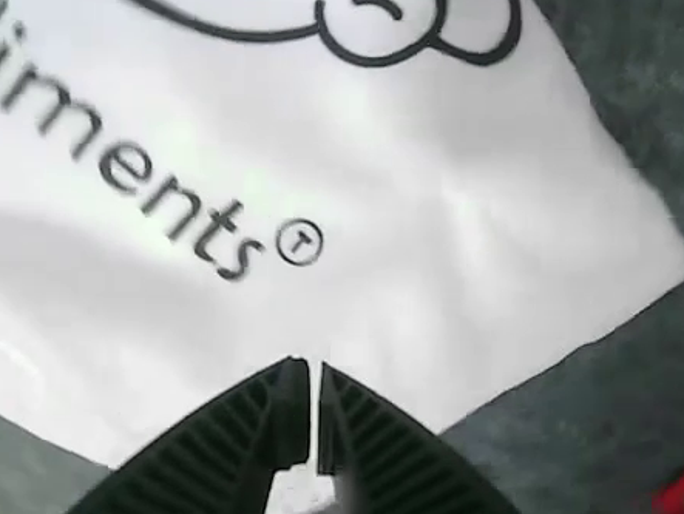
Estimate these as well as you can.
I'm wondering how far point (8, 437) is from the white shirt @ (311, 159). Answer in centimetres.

13.1

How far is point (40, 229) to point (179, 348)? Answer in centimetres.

4.8

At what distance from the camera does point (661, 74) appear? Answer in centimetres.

17.4

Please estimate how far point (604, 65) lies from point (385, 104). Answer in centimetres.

5.6

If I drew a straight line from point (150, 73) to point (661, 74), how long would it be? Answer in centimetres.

12.7

